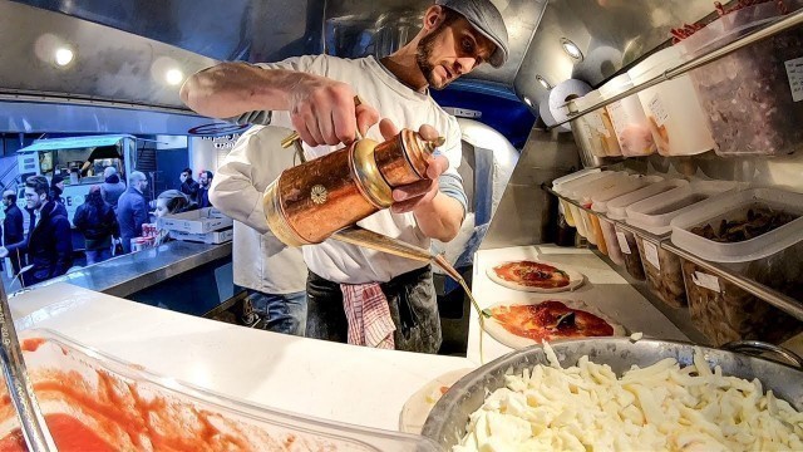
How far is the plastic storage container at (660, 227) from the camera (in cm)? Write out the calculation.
Edge pixels: (729, 180), (671, 306)
Physical span ≈ 35.3 cm
Apparent span = sqrt((729 - 671)^2 + (306 - 180)^2) = 139 px
Focal length ≈ 430 px
Depth = focal length * physical span / apparent span = 430 * 35.3 / 139 = 109.2 cm
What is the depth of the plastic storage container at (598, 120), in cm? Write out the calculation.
Edge pixels: (591, 91), (612, 157)
Physical span ≈ 23.8 cm
Apparent span = sqrt((612 - 591)^2 + (157 - 91)^2) = 69 px
Depth = focal length * physical span / apparent span = 430 * 23.8 / 69 = 148.3 cm
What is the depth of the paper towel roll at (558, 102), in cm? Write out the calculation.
Edge pixels: (575, 78), (548, 127)
Physical span ≈ 23.4 cm
Apparent span = sqrt((575 - 548)^2 + (127 - 78)^2) = 56 px
Depth = focal length * physical span / apparent span = 430 * 23.4 / 56 = 179.7 cm
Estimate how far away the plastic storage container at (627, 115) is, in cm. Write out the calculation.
Edge pixels: (613, 78), (641, 156)
Physical span ≈ 23.3 cm
Apparent span = sqrt((641 - 613)^2 + (156 - 78)^2) = 83 px
Depth = focal length * physical span / apparent span = 430 * 23.3 / 83 = 120.7 cm
